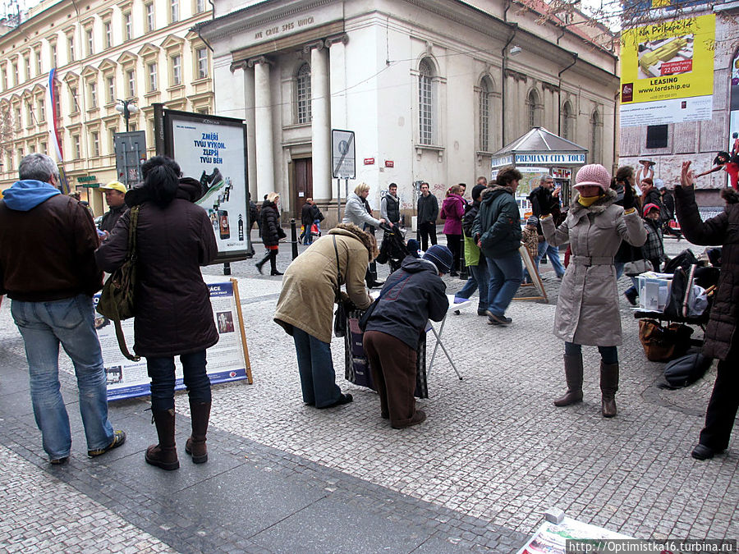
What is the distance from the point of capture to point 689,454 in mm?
3727

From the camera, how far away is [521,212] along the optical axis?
1420 centimetres

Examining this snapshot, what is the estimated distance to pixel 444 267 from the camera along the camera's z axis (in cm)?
475

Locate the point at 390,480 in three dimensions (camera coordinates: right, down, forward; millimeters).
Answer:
(123, 1194, 3477)

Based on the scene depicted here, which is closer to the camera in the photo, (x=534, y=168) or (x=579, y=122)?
(x=534, y=168)

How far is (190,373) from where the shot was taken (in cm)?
368

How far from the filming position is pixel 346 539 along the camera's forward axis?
287cm

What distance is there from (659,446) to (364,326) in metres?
2.11

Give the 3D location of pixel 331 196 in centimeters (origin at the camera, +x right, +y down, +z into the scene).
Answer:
(-171, -361, 2659)

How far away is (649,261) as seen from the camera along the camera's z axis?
7074 millimetres

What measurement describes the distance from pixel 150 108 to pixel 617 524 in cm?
3892

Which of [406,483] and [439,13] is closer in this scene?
[406,483]

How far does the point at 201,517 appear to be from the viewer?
310 centimetres

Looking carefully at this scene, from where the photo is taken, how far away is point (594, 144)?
43438mm

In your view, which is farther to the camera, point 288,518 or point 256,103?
point 256,103

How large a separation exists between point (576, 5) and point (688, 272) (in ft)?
13.5

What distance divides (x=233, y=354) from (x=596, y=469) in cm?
323

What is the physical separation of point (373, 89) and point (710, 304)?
68.6 feet

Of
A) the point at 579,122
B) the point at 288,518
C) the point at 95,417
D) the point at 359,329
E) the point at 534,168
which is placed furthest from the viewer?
the point at 579,122

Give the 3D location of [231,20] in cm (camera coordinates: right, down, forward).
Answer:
(-671, -1246, 2873)

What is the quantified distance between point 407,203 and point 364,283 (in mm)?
21868

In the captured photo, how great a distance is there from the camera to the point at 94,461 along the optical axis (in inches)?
151

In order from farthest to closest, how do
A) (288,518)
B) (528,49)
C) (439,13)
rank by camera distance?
1. (528,49)
2. (439,13)
3. (288,518)
